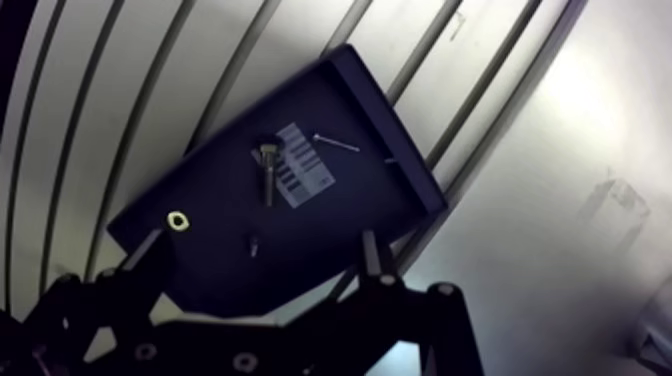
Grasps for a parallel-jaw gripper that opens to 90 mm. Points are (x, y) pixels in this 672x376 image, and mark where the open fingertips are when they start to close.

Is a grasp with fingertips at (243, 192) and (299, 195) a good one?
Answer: Yes

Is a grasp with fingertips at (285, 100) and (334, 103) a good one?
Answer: No

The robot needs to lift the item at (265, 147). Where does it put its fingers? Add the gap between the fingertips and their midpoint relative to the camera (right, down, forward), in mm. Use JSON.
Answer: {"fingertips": [[246, 171], [295, 172]], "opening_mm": 33, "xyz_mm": [-41, -18, 254]}

